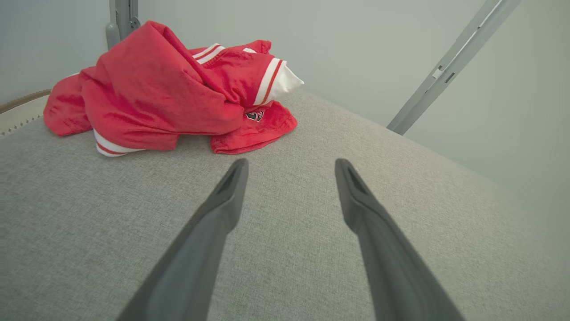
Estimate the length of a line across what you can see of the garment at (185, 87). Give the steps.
Physical span ≈ 29.0 cm
Endpoints: (52, 90), (300, 85)
Span in the image = √((300 − 52)² + (90 − 85)²) = 248 px
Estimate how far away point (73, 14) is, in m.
0.492
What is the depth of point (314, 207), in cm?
24.2
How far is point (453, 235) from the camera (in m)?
0.287
